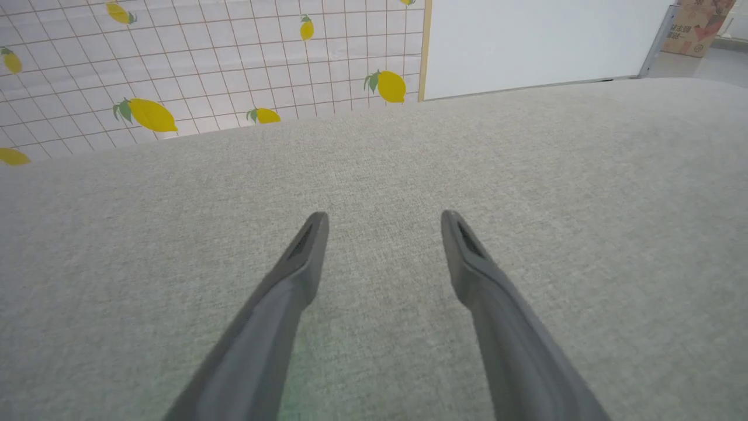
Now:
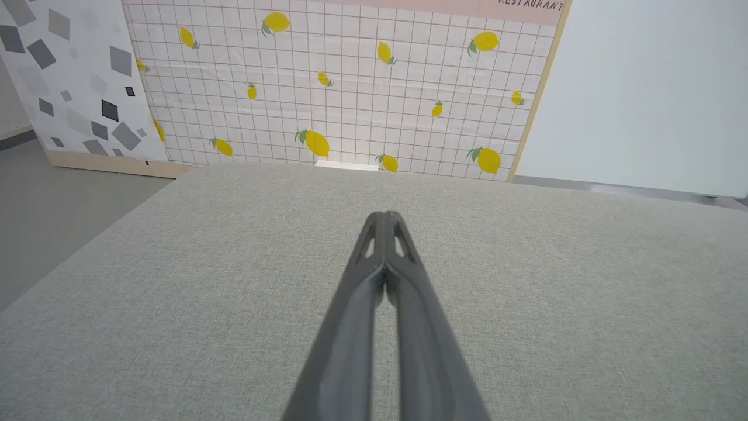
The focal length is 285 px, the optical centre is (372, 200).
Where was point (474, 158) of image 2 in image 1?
[373, 87]
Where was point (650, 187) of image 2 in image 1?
[555, 82]
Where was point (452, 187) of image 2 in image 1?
[321, 129]
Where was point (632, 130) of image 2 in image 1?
[531, 20]
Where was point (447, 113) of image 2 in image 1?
[321, 32]
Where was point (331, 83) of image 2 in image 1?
[132, 17]
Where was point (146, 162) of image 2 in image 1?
out of view
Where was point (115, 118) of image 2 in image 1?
out of view
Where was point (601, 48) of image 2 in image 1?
out of view
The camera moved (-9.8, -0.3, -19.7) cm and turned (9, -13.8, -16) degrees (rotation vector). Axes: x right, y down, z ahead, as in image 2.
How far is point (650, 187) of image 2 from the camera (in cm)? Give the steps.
Same point in image 1: (555, 82)
Lens distortion: too large to triangulate
Depth by eye ~ 117.1 cm
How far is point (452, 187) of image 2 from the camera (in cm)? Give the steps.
Same point in image 1: (321, 129)
Lens distortion: small
Corrected for the turn = (321, 129) rotated by (-9, 13.8, 16) degrees = (405, 174)
Shift in x = 405 - 452 = -47 px
Pixels from centre = 405 - 372 = 33 px
Depth = (focal length * move right - pixels from centre * move ahead) / shift = (285 * (-9.8) - 33 * (-19.7)) / (-47) = (-2793 - (-650.1)) / (-47) = -2142.9 / (-47) = 45.6 cm
